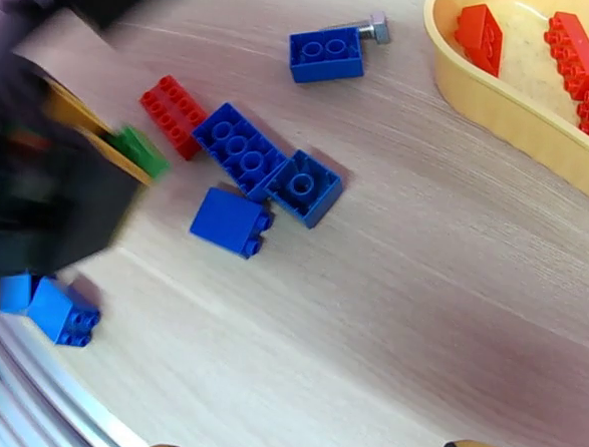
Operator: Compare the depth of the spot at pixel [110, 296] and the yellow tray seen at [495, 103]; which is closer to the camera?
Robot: The yellow tray seen at [495, 103].
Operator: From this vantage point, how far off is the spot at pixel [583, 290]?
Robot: About 204 mm.
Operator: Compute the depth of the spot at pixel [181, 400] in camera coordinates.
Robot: About 235 mm.
